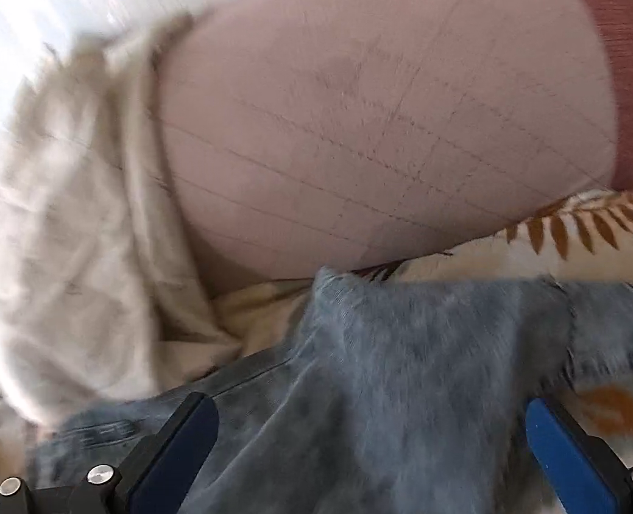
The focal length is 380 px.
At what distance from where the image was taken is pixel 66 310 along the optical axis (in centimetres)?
19.1

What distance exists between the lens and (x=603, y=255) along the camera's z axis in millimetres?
178

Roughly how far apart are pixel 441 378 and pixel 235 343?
0.153 m

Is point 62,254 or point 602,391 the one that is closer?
point 602,391

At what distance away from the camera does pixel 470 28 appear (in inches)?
6.07

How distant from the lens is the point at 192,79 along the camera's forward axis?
7.51 inches

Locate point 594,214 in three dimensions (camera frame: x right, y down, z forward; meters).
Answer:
(0.172, -0.031, 0.186)

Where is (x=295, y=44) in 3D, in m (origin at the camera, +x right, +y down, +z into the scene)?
(-0.015, -0.112, 0.175)

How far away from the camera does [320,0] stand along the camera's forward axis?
17.2 centimetres

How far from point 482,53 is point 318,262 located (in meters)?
0.147

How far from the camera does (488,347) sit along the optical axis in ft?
0.429

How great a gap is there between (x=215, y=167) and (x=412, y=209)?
0.356 ft

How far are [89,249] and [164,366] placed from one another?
86 mm

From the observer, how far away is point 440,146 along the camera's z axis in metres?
0.176

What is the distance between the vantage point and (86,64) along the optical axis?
0.201 meters

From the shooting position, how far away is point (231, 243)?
0.695 ft

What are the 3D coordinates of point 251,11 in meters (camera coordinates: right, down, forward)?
(-0.043, -0.146, 0.186)

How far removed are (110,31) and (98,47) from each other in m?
0.066

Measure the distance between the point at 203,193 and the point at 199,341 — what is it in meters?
0.102

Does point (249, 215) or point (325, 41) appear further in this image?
point (249, 215)

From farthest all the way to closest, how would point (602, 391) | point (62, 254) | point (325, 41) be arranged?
point (62, 254) > point (325, 41) > point (602, 391)

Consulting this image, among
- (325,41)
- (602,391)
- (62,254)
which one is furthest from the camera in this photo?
(62,254)

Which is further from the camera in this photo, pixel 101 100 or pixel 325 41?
pixel 101 100
